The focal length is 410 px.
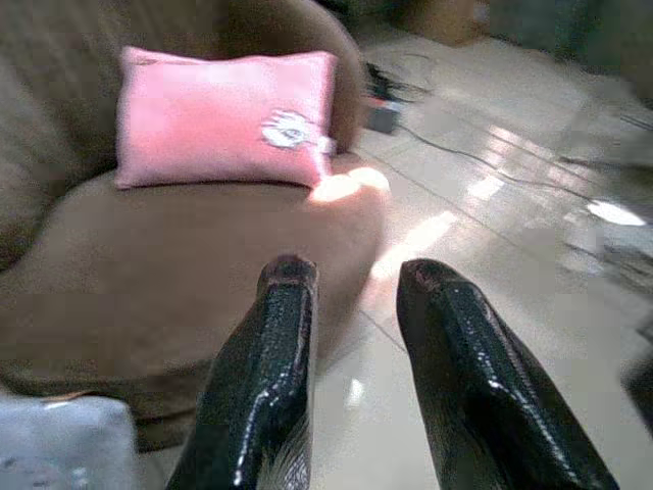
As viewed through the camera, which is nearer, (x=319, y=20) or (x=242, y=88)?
(x=242, y=88)

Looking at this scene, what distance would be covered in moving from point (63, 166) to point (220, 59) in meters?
0.363

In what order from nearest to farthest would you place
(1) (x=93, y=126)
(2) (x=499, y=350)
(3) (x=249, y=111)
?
1. (2) (x=499, y=350)
2. (3) (x=249, y=111)
3. (1) (x=93, y=126)

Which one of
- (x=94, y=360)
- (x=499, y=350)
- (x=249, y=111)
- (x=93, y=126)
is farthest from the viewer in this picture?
(x=93, y=126)

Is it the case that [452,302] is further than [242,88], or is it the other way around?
[242,88]

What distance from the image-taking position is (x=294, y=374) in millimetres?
61

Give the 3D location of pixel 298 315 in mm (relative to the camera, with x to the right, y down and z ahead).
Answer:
(-5, 13, 71)

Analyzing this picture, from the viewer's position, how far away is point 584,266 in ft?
3.766

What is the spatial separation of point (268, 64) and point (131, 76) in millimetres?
249

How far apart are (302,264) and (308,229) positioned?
58.5cm

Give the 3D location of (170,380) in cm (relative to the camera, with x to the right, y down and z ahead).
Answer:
(-20.2, 18.2, 54.2)

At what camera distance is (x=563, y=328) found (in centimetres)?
98.9

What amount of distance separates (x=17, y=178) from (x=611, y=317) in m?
1.285

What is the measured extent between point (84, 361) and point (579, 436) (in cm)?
58.8

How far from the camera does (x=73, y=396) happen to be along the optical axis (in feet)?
1.700

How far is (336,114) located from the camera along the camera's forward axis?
0.839 metres

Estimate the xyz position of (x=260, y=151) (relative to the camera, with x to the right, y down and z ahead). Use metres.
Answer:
(-0.107, -0.149, 0.691)

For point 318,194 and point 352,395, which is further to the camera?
point 352,395

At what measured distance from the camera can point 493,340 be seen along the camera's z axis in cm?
6.5

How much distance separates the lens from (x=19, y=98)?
0.667 m

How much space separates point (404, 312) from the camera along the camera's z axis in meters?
0.101

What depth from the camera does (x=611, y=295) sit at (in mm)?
1078

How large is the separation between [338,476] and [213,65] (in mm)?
753
